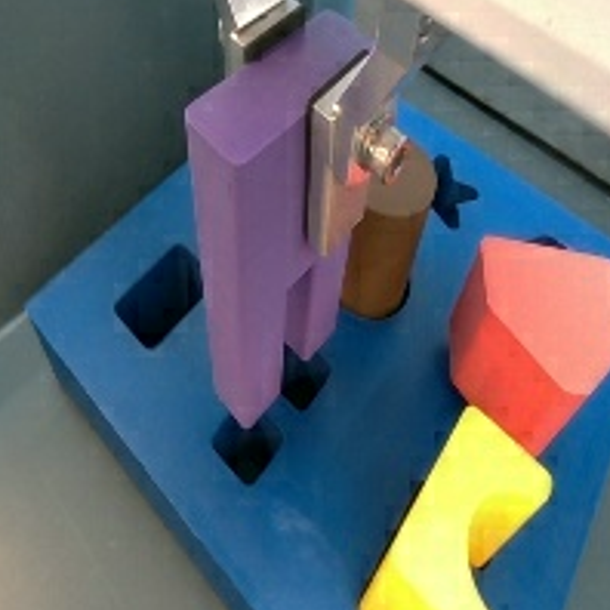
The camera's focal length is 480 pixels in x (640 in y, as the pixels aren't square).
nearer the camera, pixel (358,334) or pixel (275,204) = pixel (275,204)
